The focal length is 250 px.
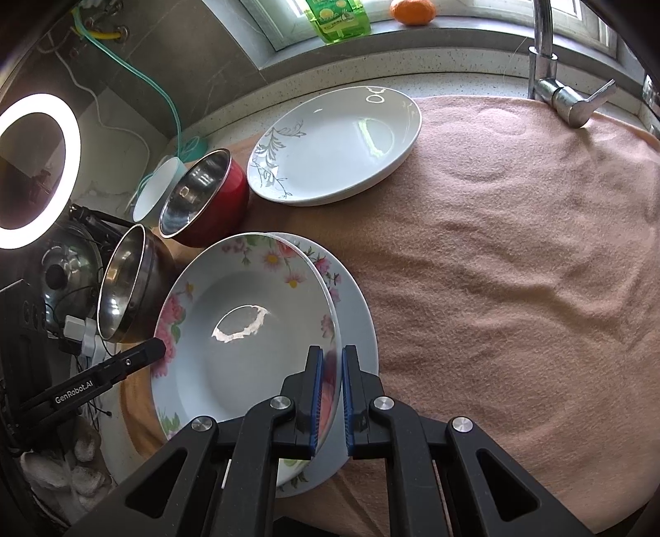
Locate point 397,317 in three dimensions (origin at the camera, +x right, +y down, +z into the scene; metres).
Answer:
(0.042, 0.020, 0.160)

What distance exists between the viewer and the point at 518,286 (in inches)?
5.27

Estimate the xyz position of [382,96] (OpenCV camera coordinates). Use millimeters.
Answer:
(54, -201, 211)

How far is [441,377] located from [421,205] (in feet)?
0.392

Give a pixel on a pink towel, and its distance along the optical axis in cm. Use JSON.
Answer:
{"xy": [515, 269], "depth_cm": 13.8}

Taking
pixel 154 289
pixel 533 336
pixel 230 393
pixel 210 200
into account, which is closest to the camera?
pixel 533 336

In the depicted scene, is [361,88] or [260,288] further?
[361,88]

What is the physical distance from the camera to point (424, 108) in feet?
0.701

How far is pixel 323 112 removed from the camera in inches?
9.85

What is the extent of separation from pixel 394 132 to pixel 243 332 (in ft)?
0.749

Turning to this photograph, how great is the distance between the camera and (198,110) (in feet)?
1.392

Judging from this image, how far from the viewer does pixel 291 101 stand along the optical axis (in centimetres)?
38.7

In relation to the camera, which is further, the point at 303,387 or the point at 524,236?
the point at 524,236

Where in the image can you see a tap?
(552, 83)

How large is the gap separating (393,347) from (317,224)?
0.114 metres

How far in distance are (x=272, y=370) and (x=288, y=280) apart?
0.199ft

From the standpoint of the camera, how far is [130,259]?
257 mm

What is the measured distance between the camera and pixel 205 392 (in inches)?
6.82

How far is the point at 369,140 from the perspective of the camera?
0.727ft
